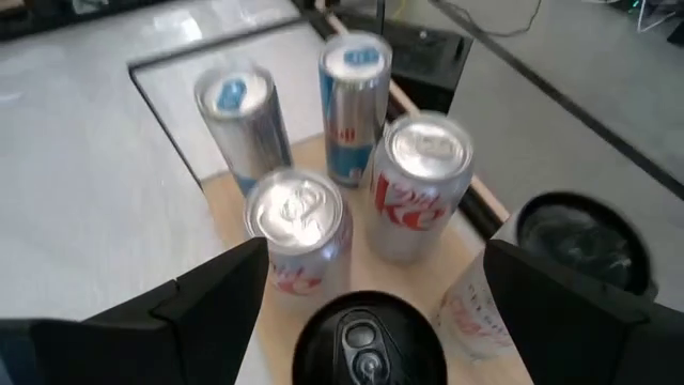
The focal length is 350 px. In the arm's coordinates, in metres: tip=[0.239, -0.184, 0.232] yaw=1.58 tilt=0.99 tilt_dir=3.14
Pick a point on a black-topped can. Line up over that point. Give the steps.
Black-topped can: pixel (369, 337)
Spot straight below the gripper: (373, 285)
Offset right in the image ≈ -0.002 m
Offset up in the image ≈ -0.019 m
Image right, in the arm's axes = (cos(yaw), sin(yaw)) = (cos(1.58), sin(1.58)) = (-0.009, 1.000)
Image up, in the arm's axes = (-sin(yaw), cos(yaw)) = (-1.000, -0.009)
Move = offset right × image right + offset up × image up = -0.002 × (-0.009, 1.000) + (-0.019) × (-1.000, -0.009) = (0.019, -0.002) m
Goal = tip + move = (0.239, -0.184) + (0.019, -0.002) = (0.258, -0.186) m
Length of the move = √(0.019² + (-0.002)²) = 0.019 m
Already lined up (within 0.02 m)? 0.019 < 0.02, so yes
